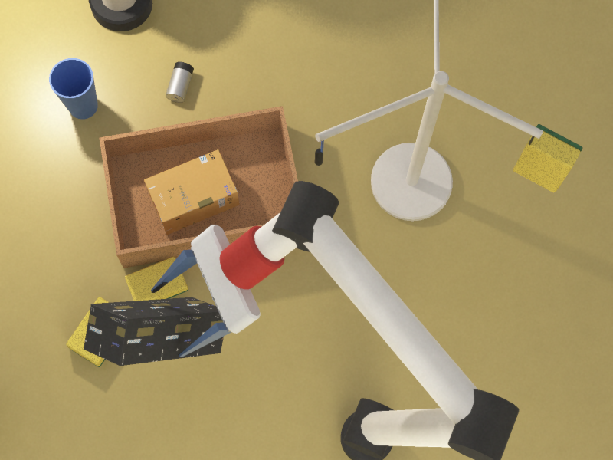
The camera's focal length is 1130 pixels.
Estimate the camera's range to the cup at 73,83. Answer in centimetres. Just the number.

188

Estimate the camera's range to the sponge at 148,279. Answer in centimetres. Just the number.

179

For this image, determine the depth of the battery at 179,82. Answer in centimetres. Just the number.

189

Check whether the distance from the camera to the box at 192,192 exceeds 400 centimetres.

no

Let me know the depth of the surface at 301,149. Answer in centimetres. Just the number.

189

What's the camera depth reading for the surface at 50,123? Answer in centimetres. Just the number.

190

